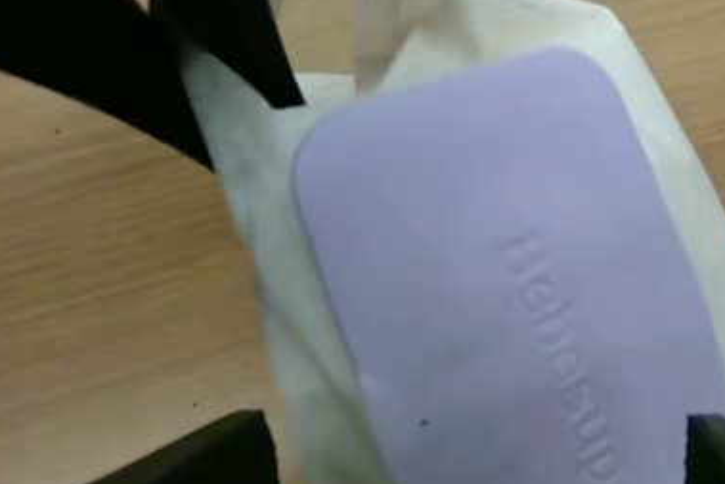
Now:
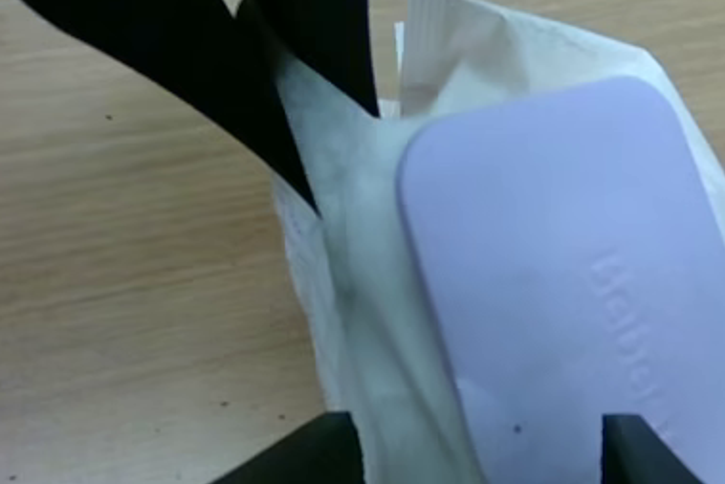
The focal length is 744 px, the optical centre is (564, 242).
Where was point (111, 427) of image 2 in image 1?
[87, 434]
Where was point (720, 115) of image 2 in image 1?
[678, 71]
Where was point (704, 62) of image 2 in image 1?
[659, 17]
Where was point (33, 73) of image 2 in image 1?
out of view
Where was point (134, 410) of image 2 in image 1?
[107, 416]
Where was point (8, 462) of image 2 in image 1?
out of view
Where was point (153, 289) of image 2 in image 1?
[116, 298]
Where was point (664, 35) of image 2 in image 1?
out of view
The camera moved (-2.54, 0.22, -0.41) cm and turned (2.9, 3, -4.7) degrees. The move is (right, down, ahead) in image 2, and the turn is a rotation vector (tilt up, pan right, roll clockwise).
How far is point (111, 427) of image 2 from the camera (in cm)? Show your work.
In image 1: (87, 434)
Lens distortion: too large to triangulate
Estimated depth ≈ 19.8 cm
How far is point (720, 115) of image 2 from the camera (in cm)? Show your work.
In image 1: (678, 71)
Lens distortion: small
With the camera's turn undone = (678, 71) rotated by (-2.9, -3, 4.7) degrees = (649, 119)
Disparity in x = 649 − 720 = -71 px
Pixels from centre = 649 − 564 = 85 px
Depth = (focal length × move right − pixels from centre × move ahead) ÷ disparity = (744 × (-2.54) − 85 × (-0.41)) ÷ (-71) = (-1889.76 − (-34.85)) ÷ (-71) = -1854.91 ÷ (-71) = 26.1 cm
